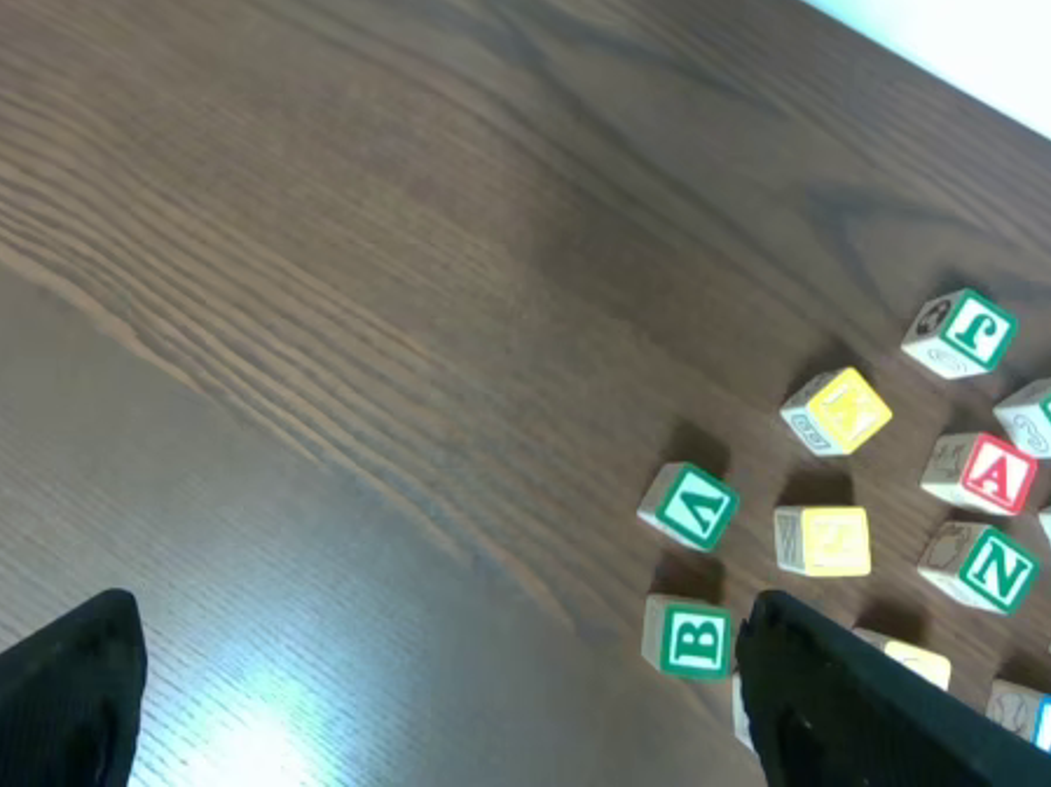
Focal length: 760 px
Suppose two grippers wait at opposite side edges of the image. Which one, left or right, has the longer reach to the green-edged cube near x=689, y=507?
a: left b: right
a
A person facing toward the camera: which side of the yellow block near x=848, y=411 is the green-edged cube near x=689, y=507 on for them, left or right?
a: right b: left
a
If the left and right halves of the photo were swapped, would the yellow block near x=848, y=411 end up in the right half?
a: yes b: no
b
